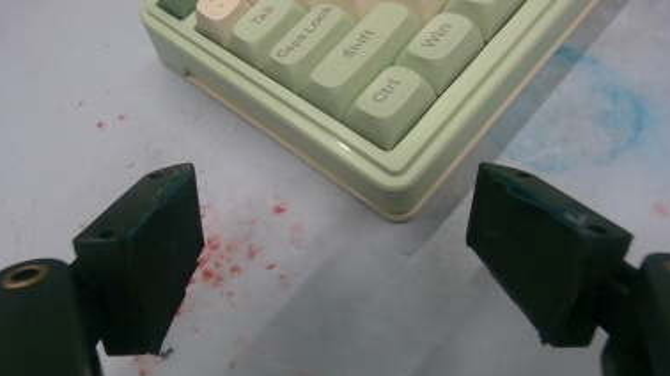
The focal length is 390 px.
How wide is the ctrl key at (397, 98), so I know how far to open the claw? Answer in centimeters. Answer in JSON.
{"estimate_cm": 2.2}
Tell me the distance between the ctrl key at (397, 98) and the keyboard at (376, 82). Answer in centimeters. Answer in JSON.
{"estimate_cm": 0.9}
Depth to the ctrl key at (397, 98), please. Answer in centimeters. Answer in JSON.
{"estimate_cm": 10.7}
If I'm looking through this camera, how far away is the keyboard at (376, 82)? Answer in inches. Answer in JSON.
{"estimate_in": 4.4}
